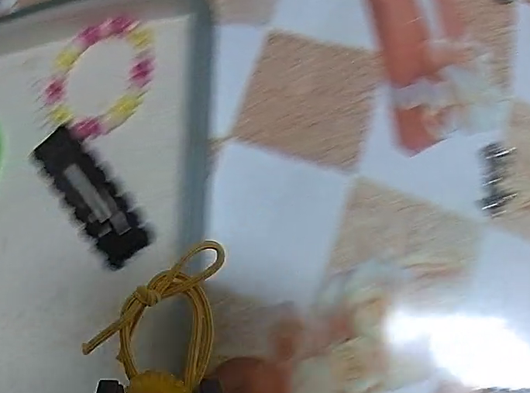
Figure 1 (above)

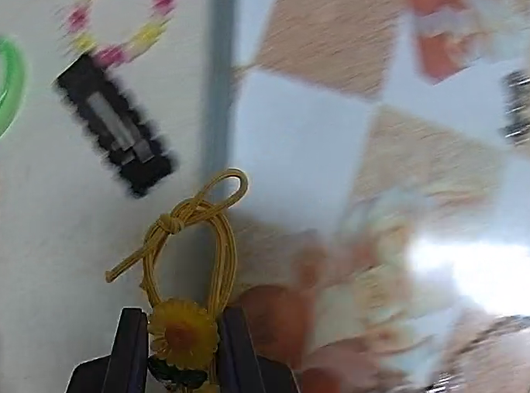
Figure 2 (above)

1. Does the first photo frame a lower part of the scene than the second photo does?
no
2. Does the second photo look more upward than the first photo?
no
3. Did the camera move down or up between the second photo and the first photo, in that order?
up
